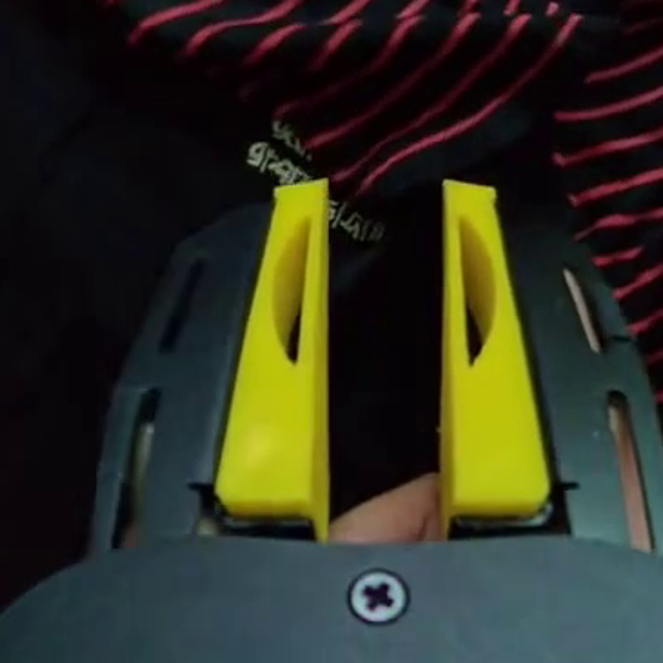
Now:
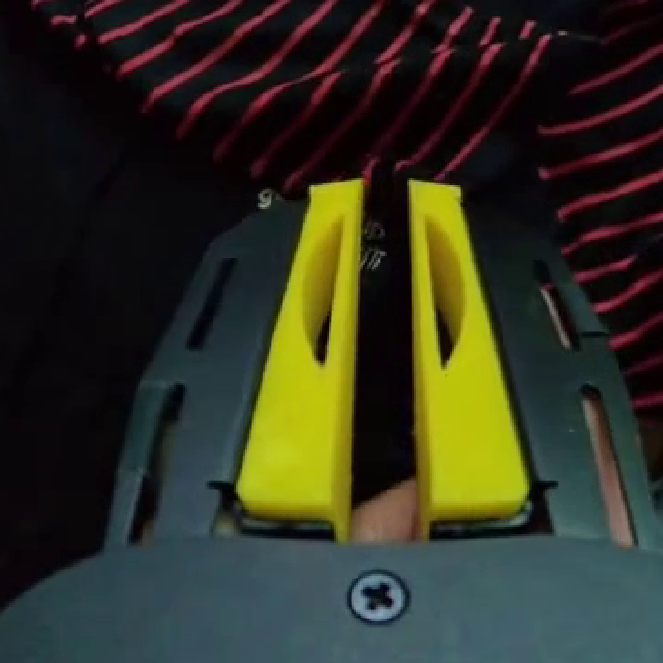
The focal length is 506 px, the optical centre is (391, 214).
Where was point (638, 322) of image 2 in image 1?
[648, 312]
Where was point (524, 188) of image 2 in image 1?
[537, 164]
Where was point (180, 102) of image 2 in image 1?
[179, 32]
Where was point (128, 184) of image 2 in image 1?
[106, 129]
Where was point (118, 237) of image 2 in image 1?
[89, 186]
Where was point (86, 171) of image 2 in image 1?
[60, 112]
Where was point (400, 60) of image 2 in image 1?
[420, 19]
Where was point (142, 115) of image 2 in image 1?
[131, 45]
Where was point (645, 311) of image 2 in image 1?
[656, 301]
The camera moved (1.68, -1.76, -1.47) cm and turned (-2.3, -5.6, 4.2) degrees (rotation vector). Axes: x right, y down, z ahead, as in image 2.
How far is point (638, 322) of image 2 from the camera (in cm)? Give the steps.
Match in image 1: (648, 312)
Lens distortion: too large to triangulate
Estimated depth ≈ 16.9 cm
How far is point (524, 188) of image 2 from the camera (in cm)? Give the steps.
Match in image 1: (537, 164)
Lens distortion: small
Without the rotation = (537, 164) rotated by (2.3, 5.6, -4.2) degrees = (588, 128)
Shift in x = 588 - 524 = 64 px
Pixels from centre = 588 - 391 = 197 px
Depth = (focal length · move right - pixels from centre · move ahead) / shift = (506 · 1.68 - 197 · (-1.47)) / 64 = (850.08 - (-289.59)) / 64 = 1139.67 / 64 = 17.8 cm
